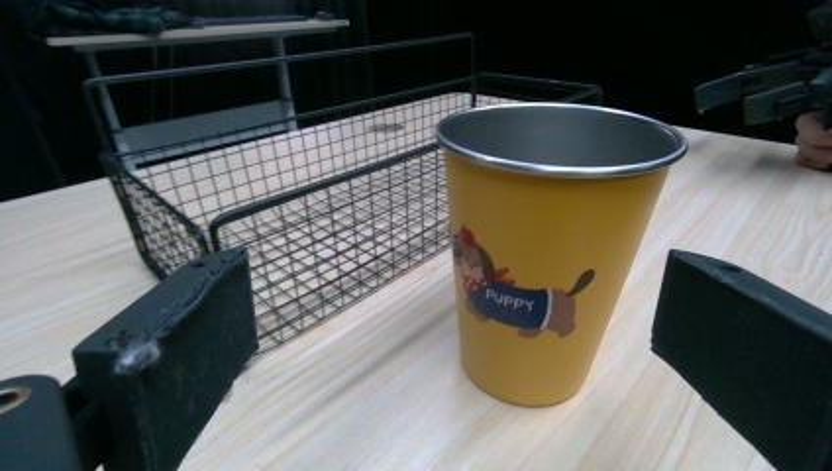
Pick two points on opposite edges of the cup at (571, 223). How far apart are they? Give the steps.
Actual span ~ 11.9 cm
Opposite edges: (558, 102), (588, 373)
Apparent span = sqrt((588 - 558)**2 + (373 - 102)**2) = 273 px
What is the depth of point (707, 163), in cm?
43.0
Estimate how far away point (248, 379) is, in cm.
20.1
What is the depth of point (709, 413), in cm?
17.8
